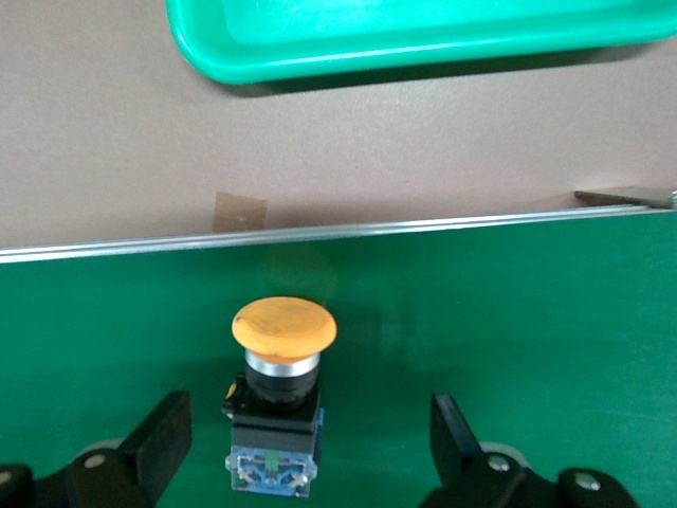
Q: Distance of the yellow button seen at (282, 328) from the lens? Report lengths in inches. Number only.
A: 6.0
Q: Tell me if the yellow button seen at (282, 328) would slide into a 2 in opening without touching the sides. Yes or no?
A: Yes
